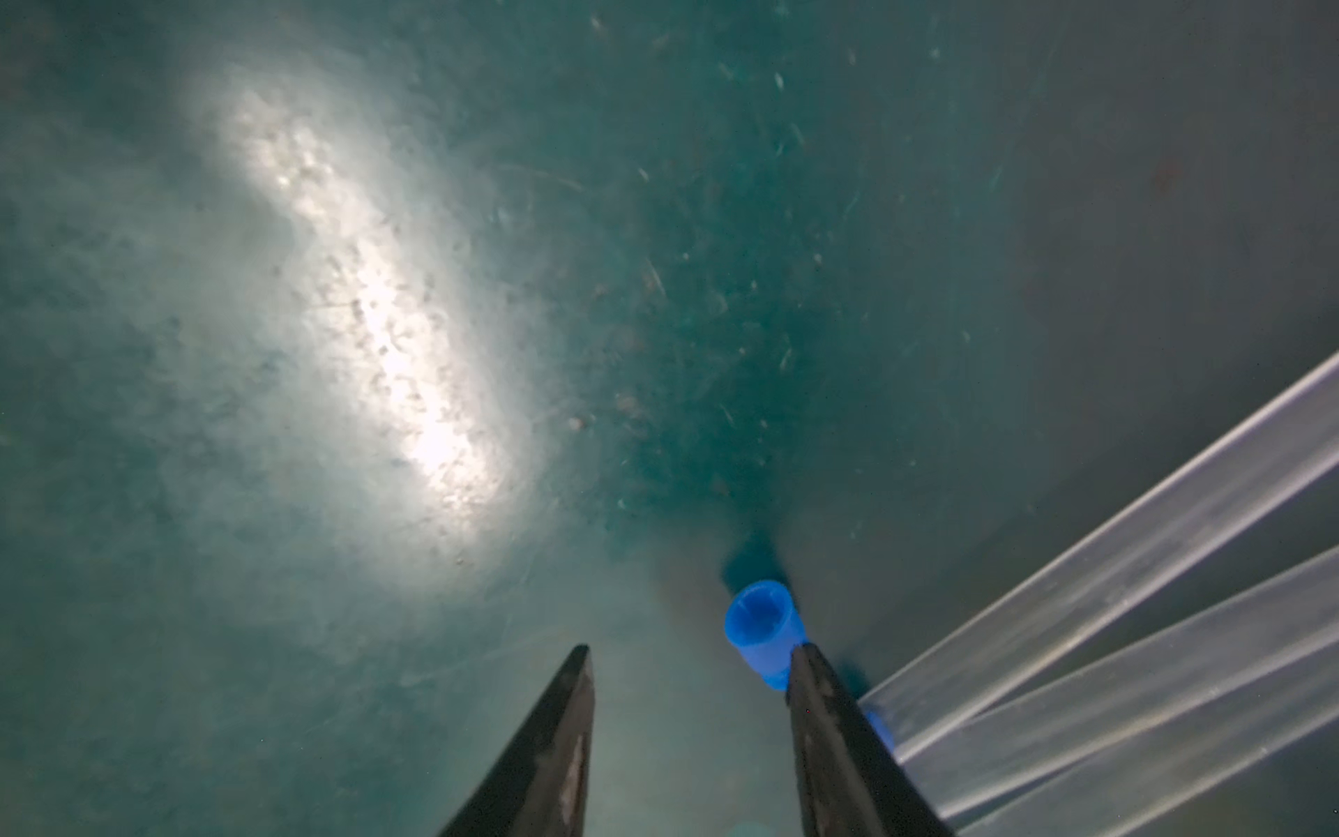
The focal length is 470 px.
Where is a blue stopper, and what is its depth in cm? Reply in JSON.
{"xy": [764, 629], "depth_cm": 10.7}
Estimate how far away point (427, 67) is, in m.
0.083
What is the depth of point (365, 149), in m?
0.087
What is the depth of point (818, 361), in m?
0.099
